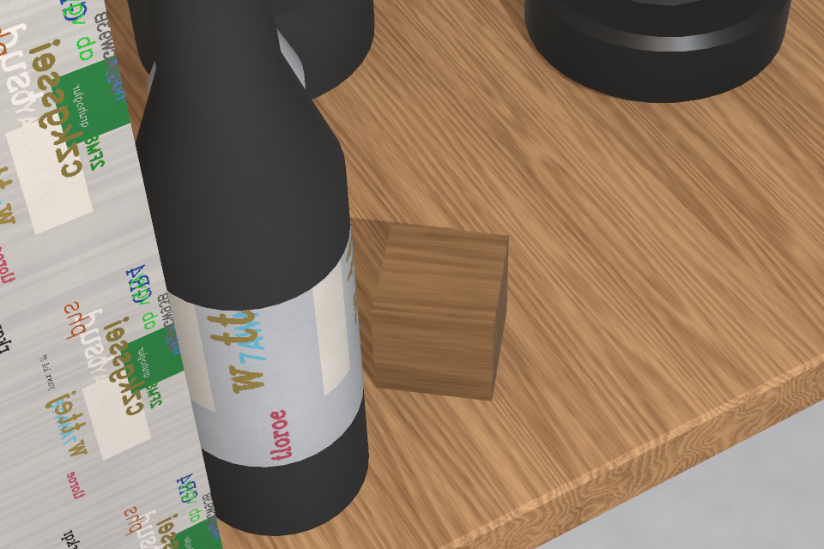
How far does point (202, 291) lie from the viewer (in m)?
0.436

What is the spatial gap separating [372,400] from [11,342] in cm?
21.5

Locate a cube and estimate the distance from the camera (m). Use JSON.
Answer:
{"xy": [440, 311], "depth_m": 0.534}

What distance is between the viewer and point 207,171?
411 millimetres

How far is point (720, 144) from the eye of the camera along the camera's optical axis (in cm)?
64.0

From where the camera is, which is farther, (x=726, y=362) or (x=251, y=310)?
(x=726, y=362)

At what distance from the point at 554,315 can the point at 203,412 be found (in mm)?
154

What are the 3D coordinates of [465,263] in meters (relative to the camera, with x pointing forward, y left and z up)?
(0.548, -0.018, 0.004)

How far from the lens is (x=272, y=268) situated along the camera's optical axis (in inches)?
16.93

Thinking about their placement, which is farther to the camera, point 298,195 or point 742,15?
point 742,15

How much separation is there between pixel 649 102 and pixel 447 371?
167mm

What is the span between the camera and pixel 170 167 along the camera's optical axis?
41.5 cm

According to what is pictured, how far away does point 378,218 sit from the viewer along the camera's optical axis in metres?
0.618

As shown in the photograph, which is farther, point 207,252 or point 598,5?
point 598,5

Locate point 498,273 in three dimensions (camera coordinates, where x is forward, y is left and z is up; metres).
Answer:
(0.545, -0.029, 0.000)

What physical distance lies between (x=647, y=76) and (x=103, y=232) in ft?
1.101

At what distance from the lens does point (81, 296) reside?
1.196 ft

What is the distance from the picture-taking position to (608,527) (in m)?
1.261
